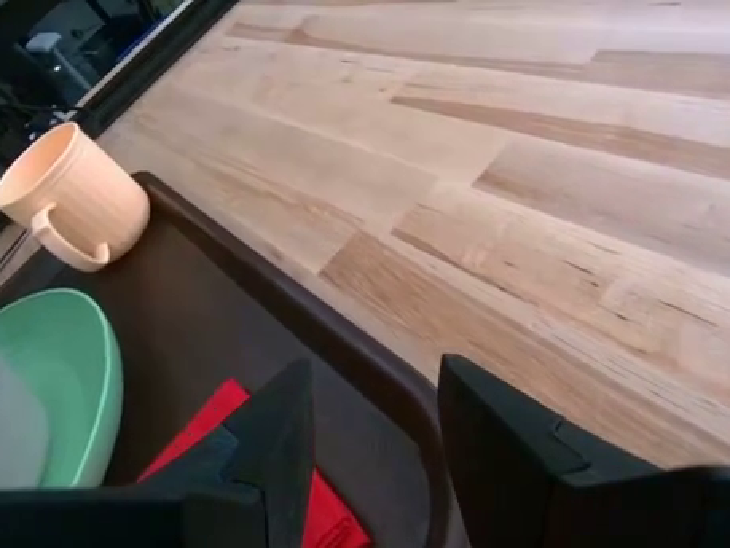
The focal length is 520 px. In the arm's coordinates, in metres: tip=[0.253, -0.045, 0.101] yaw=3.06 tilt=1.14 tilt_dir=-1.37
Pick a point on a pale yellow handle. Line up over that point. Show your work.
Pale yellow handle: pixel (86, 262)
Going straight down, the gripper lands at: (520, 514)
Offset right in the image ≈ -0.261 m
Offset up in the image ≈ 0.206 m
Image right, in the arm's axes = (cos(yaw), sin(yaw)) = (cos(3.06), sin(3.06)) = (-0.997, 0.082)
Image up, in the arm's axes = (-sin(yaw), cos(yaw)) = (-0.082, -0.997)
Move = offset right × image right + offset up × image up = -0.261 × (-0.997, 0.082) + 0.206 × (-0.082, -0.997) = (0.243, -0.227) m
New position = tip + move = (0.253, -0.045) + (0.243, -0.227) = (0.496, -0.272) m
Length of the move = √(0.243² + (-0.227)²) = 0.333 m
Lined up before moving (within 0.02 m)? 0.333 ≥ 0.02, so no
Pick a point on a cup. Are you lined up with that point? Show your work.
Cup: pixel (69, 196)
Going straight down, the gripper lands at: (520, 514)
Offset right in the image ≈ -0.244 m
Offset up in the image ≈ 0.233 m
Image right, in the arm's axes = (cos(yaw), sin(yaw)) = (cos(3.06), sin(3.06)) = (-0.997, 0.082)
Image up, in the arm's axes = (-sin(yaw), cos(yaw)) = (-0.082, -0.997)
Move = offset right × image right + offset up × image up = -0.244 × (-0.997, 0.082) + 0.233 × (-0.082, -0.997) = (0.224, -0.252) m
New position = tip + move = (0.253, -0.045) + (0.224, -0.252) = (0.477, -0.297) m
Length of the move = √(0.224² + (-0.252)²) = 0.337 m
Lined up (within 0.02 m)? 0.337 ≥ 0.02, so no
